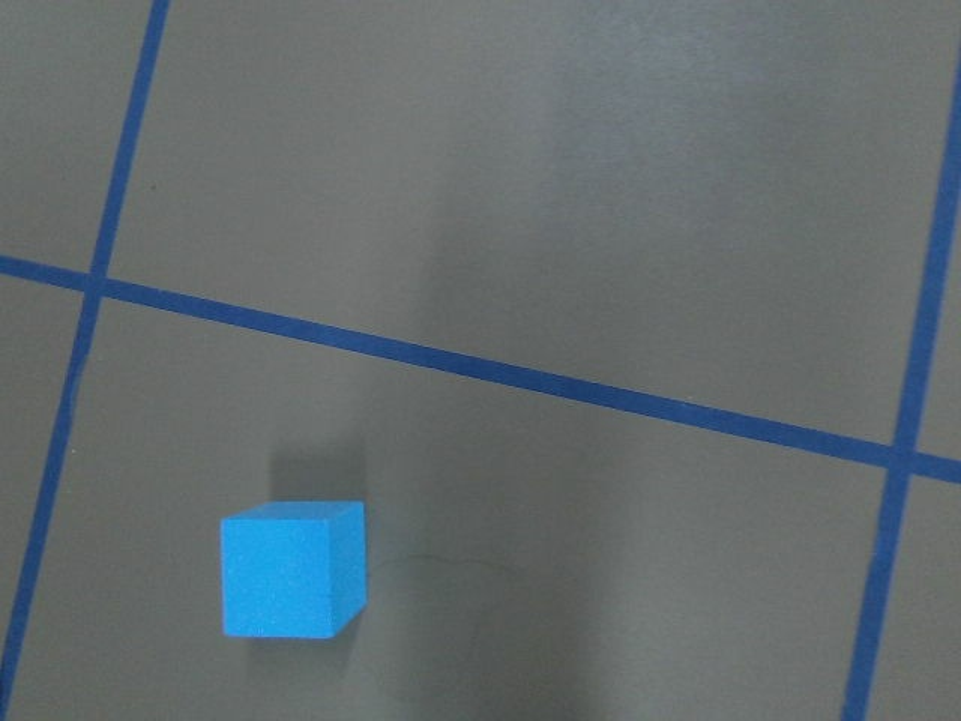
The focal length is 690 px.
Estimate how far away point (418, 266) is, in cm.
34.2
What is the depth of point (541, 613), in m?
0.32
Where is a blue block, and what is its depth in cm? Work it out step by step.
Position in the image: (292, 555)
Edges: (222, 570), (365, 570)
Size in pixels = 365 − 222 = 143 px
Real size ≈ 6.5 cm
Distance = focal length × real size / size in pixels = 690 × 6.5 / 143 = 31.4 cm
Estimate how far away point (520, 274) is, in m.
0.34
